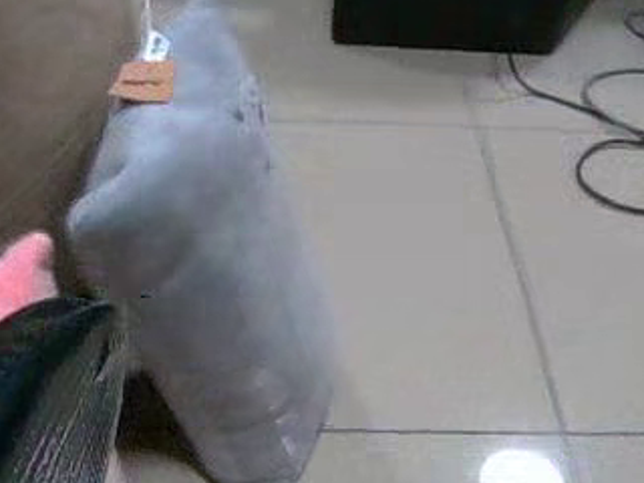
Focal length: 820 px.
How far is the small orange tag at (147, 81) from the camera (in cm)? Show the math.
Real span ≈ 4.1 cm
Endpoints: (115, 81), (174, 81)
Span in the image = 174 - 115 = 59 px
Depth = focal length * real span / span in the image = 820 * 4.1 / 59 = 57.0 cm
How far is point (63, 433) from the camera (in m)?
0.079
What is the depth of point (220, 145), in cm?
55.5
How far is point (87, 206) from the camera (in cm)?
48.9
